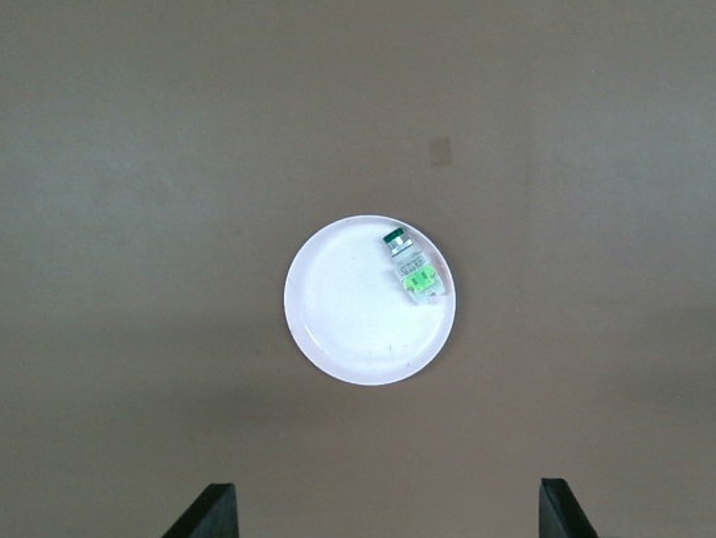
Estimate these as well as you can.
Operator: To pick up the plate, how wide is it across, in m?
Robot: My estimate is 0.185 m.
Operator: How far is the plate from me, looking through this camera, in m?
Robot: Roughly 0.569 m.
